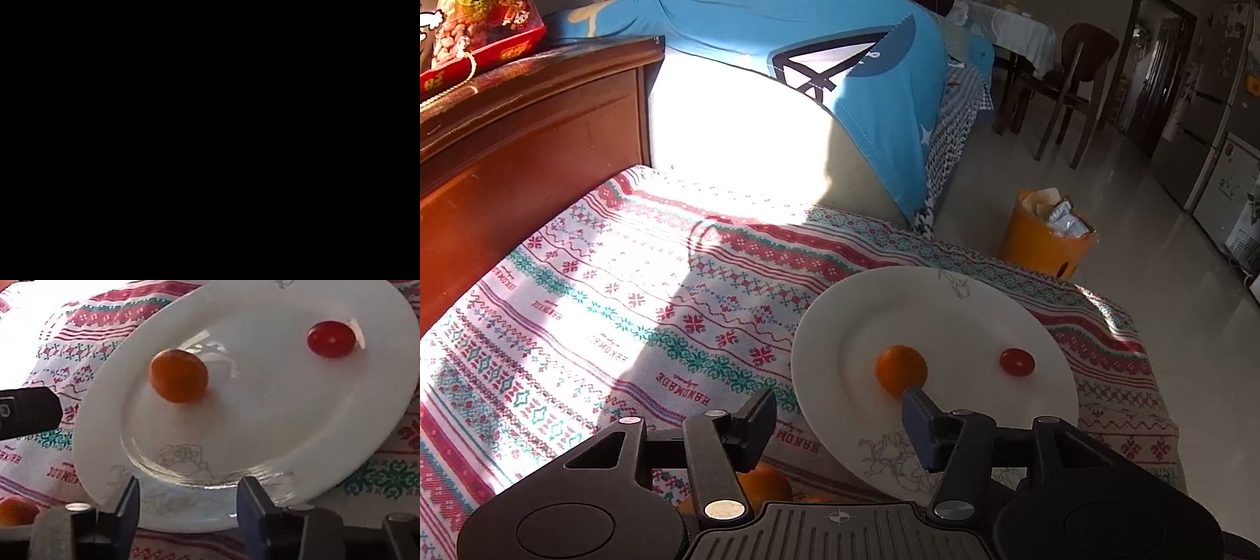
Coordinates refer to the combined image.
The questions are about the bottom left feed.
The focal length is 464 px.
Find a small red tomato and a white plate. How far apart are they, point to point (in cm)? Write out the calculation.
Small red tomato: at (331, 338), depth ≈ 23.1 cm
White plate: at (289, 414), depth ≈ 22.3 cm
Offset in the image plane ≈ 4.5 cm
Depth offset = 23.1 − 22.3 = 0.8 cm
Total distance = √(offset in the image plane² + depth offset²) = √(4.5² + 0.8²) = 4.6 cm
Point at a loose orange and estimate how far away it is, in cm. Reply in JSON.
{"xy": [17, 509], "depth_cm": 22.6}
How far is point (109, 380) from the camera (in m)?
0.304
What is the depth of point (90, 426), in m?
0.274
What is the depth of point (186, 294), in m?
0.339
